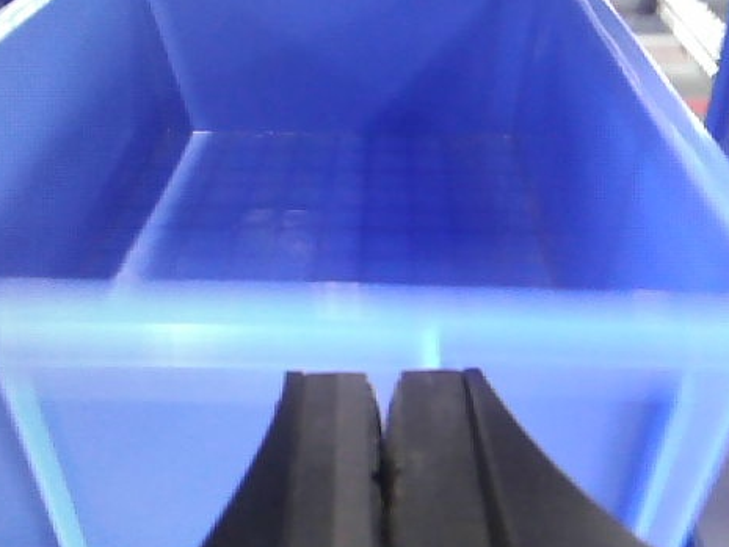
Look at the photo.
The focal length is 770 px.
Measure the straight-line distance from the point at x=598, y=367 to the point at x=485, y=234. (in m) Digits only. 0.320
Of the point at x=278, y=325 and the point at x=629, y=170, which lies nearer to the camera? point at x=278, y=325
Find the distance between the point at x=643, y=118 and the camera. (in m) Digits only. 0.339
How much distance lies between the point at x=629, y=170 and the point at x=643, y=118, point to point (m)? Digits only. 0.027
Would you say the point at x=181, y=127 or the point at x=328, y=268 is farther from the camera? point at x=181, y=127
